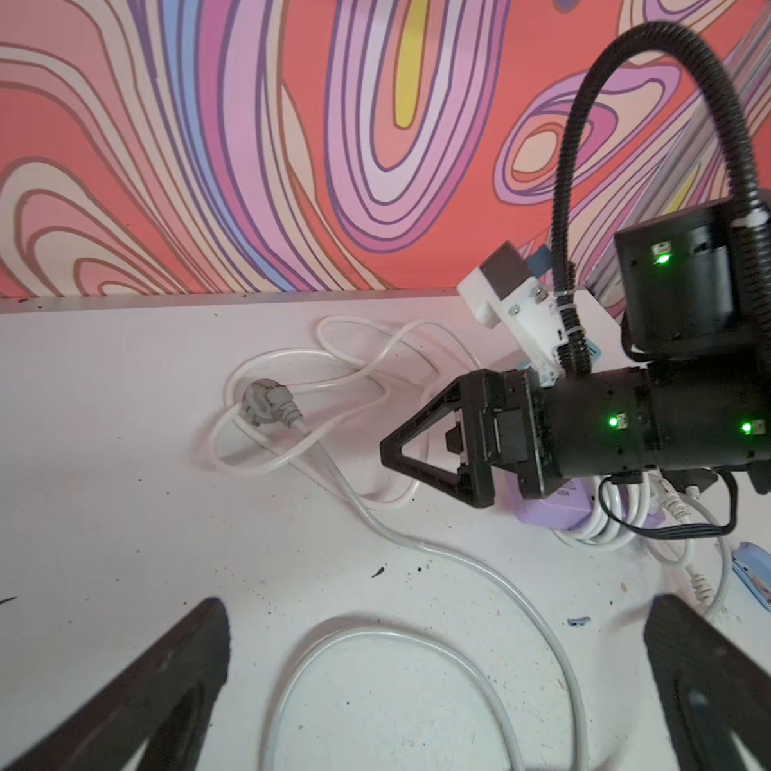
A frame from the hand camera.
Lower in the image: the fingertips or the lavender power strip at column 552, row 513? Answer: the fingertips
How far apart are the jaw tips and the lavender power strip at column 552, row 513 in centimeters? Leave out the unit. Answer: 27.5
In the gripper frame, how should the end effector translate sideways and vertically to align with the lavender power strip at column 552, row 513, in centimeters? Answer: right by 9.4, down by 16.0
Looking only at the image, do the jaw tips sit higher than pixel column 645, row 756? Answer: yes
